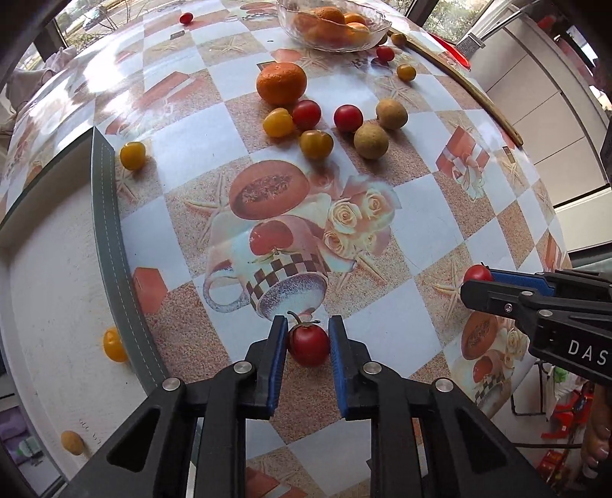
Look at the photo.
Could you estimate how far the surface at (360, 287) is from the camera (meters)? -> Around 0.146 meters.
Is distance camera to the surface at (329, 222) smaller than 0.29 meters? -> Yes
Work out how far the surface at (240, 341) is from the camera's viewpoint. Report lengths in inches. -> Somewhere near 5.1 inches.
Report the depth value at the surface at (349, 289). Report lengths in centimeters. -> It's roughly 14.5 centimeters from the lens.
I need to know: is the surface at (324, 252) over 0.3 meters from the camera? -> No
